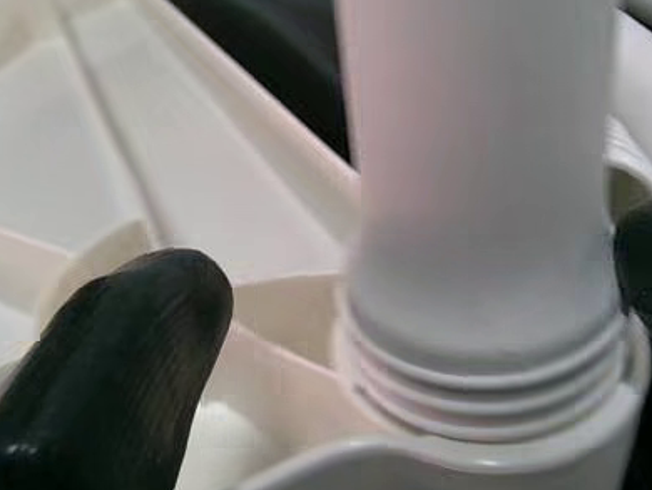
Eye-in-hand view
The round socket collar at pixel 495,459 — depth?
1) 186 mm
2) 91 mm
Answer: 2
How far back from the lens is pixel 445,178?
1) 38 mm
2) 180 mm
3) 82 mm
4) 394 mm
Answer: 3
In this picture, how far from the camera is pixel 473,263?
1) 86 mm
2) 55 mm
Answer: 1
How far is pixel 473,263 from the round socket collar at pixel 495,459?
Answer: 27 mm
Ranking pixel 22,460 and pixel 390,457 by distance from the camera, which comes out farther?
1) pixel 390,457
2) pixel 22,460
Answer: 1
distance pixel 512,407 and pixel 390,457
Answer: 18 mm
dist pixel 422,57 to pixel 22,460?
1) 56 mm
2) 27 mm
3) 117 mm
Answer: 1
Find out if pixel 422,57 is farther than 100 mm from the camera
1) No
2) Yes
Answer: 1
